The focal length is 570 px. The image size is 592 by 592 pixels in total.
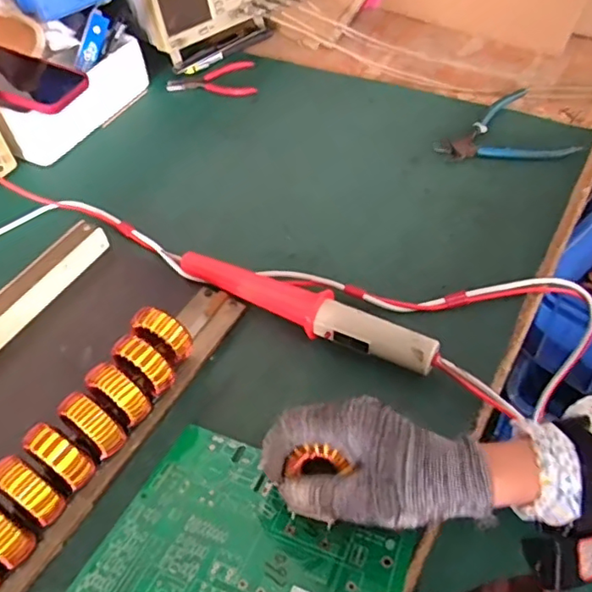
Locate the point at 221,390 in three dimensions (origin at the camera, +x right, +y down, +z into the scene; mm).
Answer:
(-62, 78, 473)

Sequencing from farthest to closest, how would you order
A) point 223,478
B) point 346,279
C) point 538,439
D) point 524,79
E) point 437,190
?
point 524,79
point 437,190
point 346,279
point 223,478
point 538,439

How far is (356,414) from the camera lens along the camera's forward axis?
0.354 m

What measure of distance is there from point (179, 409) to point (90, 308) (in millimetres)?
143

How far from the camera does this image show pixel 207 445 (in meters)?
0.435

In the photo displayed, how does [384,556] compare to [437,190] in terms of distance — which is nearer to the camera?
[384,556]

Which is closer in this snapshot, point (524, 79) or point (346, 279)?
point (346, 279)

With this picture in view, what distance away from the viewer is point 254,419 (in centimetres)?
45.7

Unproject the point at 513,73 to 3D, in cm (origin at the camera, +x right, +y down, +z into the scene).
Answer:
(28.0, -28.8, 72.9)

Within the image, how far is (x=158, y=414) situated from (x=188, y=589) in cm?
13.9

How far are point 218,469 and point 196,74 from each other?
57.5cm

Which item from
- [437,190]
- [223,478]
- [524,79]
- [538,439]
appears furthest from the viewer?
[524,79]

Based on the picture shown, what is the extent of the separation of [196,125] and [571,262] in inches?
26.18

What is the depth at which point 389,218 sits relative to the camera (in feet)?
1.890

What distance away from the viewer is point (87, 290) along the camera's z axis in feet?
1.782

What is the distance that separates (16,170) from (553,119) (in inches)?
25.26

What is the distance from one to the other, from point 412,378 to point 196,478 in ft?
0.604

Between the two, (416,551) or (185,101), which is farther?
(185,101)

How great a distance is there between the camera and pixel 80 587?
0.344 m

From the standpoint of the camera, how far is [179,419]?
0.455 meters

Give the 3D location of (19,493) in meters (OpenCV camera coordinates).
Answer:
(-0.175, 0.125, 0.361)

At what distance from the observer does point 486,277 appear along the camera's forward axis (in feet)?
1.739

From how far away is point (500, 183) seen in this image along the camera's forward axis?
1.961 feet
